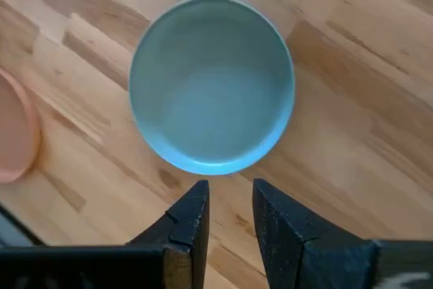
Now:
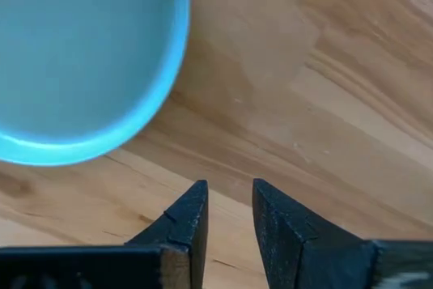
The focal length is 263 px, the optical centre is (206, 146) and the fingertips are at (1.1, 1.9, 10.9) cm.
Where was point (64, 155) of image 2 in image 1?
[205, 170]
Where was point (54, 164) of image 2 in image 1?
[200, 174]
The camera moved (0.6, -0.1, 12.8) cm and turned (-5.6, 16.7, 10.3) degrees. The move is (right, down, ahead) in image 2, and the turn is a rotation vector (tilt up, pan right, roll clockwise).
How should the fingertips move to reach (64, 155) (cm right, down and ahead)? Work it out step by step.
Same point in image 1: (205, 170)
Lens distortion: small
With the camera's turn undone = (205, 170) rotated by (5.6, -16.7, -10.3) degrees = (129, 152)
Parallax in x = 129 − 64 = 65 px
Pixels from centre = 129 − 206 = -77 px
Depth = (focal length × move right − pixels from centre × move ahead) / parallax = (263 × 0.6 − (-77) × 12.8) / 65 = (157.8 − (-985.6)) / 65 = 1143.4 / 65 = 17.6 cm
Right of the camera ≈ -9.7 cm
Down from the camera ≈ 0.6 cm
From the fingertips = (right, down, depth) − fingertips = (-9.7, 0.6, 17.6) − (1.1, 1.9, 10.9) = (-10.8, -1.3, 6.7) cm
Would closing now pinch that exact spot? no
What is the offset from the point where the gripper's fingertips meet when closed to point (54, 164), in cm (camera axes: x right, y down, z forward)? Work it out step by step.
Same point in image 1: (200, 174)
Lens distortion: small
With the camera's turn undone = (200, 174) rotated by (5.6, -16.7, -10.3) degrees = (124, 157)
Parallax in x = 124 − 54 = 70 px
Pixels from centre = 124 − 206 = -82 px
Depth = (focal length × move right − pixels from centre × move ahead) / parallax = (263 × 0.6 − (-82) × 12.8) / 70 = (157.8 − (-1049.6)) / 70 = 1207.4 / 70 = 17.2 cm
Right of the camera = (x − centre x) × depth / focal length = (54 − 206) × 17.2 / 263 = -9.9 cm
Down from the camera = (y − centre y) × depth / focal length = (164 − 146) × 17.2 / 263 = 1.2 cm
From the fingertips = (right, down, depth) − fingertips = (-9.9, 1.2, 17.2) − (1.1, 1.9, 10.9) = (-11.0, -0.7, 6.3) cm
Would closing now pinch that exact spot? no
